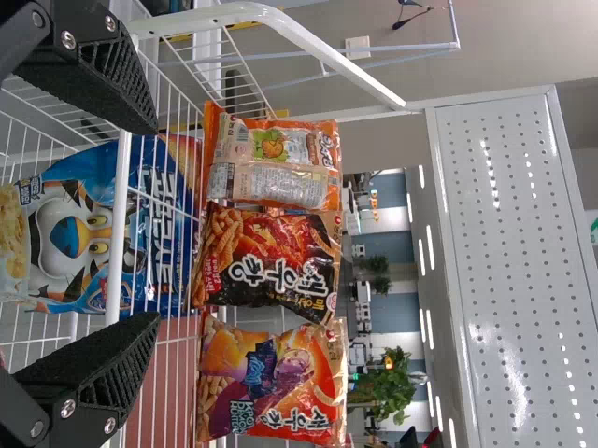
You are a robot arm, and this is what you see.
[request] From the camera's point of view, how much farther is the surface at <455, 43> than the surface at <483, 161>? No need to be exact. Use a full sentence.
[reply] The depth offset of the surface at <455, 43> relative to the surface at <483, 161> is 36 inches.
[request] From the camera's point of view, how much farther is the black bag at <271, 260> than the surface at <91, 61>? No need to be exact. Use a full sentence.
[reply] The depth offset of the black bag at <271, 260> relative to the surface at <91, 61> is 16 inches.
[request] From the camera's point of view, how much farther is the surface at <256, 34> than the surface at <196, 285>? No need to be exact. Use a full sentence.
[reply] The depth offset of the surface at <256, 34> relative to the surface at <196, 285> is 58 inches.
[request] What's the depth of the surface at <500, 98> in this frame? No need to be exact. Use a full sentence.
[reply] The surface at <500, 98> has a depth from the camera of 22 inches.
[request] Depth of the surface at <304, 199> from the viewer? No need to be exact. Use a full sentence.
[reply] The depth of the surface at <304, 199> is 22 inches.
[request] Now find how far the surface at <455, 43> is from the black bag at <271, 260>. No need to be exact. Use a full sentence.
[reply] The segment joining the black bag at <271, 260> and the surface at <455, 43> has a length of 54 inches.
